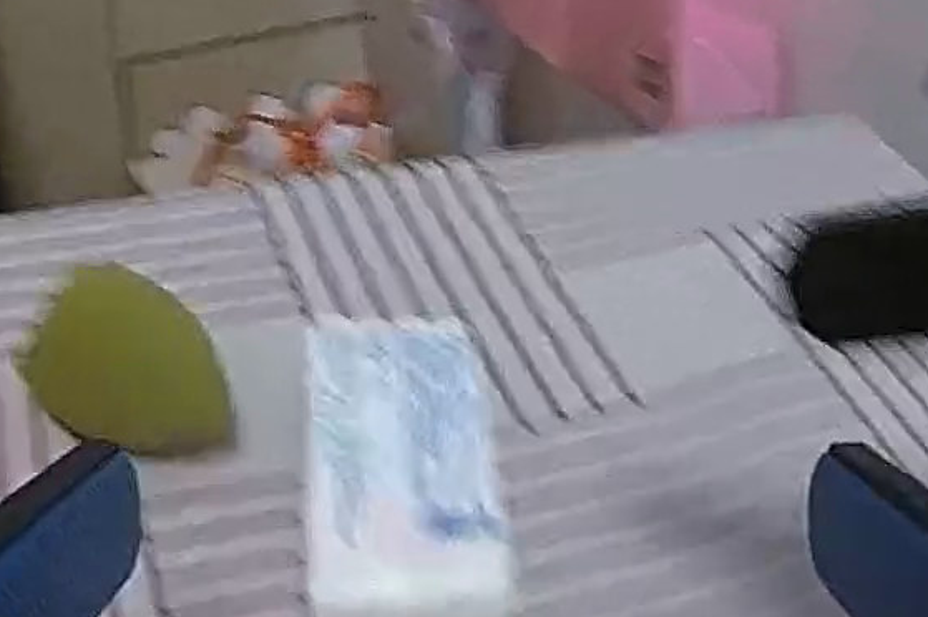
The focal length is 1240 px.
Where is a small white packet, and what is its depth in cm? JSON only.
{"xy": [405, 496], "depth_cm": 25.4}
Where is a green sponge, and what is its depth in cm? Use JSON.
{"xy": [118, 362], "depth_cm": 27.3}
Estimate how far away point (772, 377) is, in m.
0.321
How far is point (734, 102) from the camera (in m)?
0.751
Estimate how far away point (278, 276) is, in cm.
34.5
